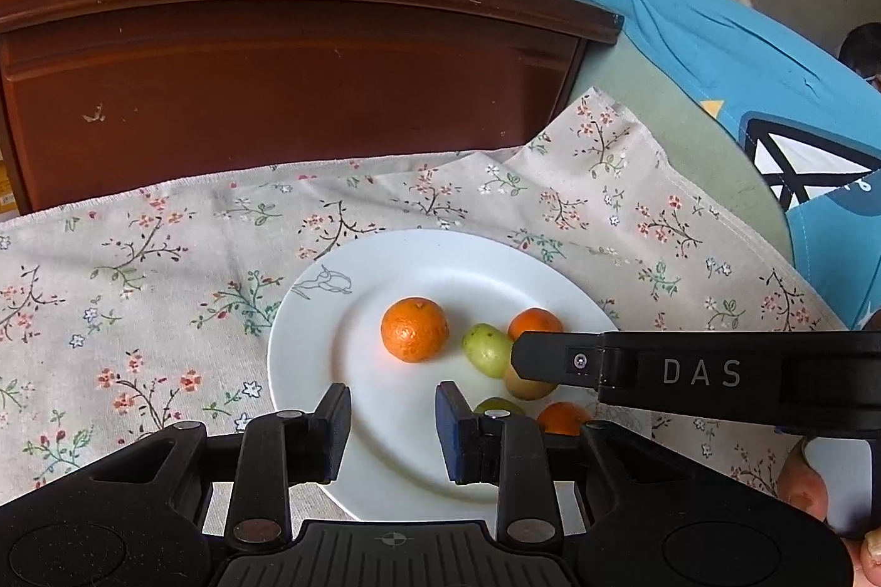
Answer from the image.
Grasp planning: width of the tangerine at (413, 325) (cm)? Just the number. 3.3
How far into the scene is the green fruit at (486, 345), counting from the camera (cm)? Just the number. 22.8
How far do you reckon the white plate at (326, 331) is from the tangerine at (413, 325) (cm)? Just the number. 4.4
